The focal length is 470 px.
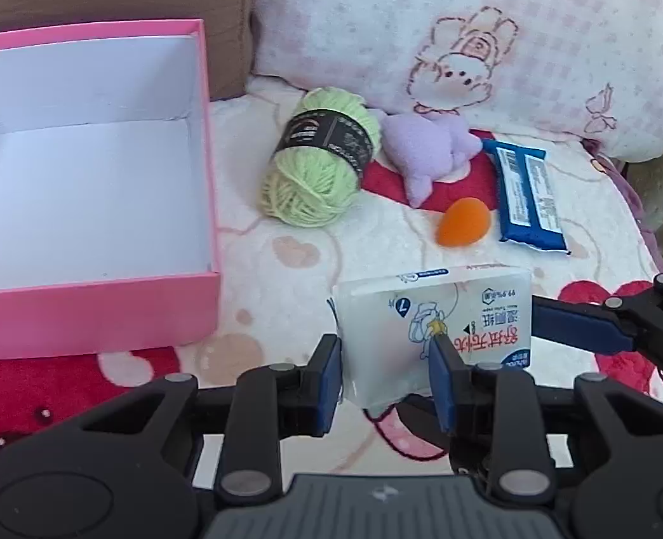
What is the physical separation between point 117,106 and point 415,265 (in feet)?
0.942

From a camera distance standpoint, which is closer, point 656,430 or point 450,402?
point 656,430

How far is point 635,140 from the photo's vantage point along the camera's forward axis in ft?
1.770

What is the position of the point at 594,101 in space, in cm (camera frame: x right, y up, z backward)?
(31.1, 19.9, -47.7)

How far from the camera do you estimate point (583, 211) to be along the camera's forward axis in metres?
0.478

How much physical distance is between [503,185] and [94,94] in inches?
15.12

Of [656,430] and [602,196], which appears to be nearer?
[656,430]

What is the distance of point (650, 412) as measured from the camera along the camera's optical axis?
0.073 metres

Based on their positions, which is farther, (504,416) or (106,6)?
(106,6)

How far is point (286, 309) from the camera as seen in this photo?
346mm

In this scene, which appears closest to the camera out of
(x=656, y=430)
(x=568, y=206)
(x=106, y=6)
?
(x=656, y=430)

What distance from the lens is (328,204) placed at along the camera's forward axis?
34.8 cm

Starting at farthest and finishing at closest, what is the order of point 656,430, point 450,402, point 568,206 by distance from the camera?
point 568,206
point 450,402
point 656,430

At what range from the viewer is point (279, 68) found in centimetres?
42.0

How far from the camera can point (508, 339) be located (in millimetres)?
170

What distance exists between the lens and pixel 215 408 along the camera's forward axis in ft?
0.311

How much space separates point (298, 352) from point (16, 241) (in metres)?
0.233

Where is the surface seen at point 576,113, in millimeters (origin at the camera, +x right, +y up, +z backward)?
(290, 185, -490)

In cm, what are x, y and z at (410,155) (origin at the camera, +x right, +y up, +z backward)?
(7.0, 10.2, -41.4)

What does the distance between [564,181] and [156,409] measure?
520 millimetres

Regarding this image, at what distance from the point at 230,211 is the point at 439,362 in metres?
0.276

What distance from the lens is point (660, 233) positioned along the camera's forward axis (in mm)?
759

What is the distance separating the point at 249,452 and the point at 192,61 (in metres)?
0.332
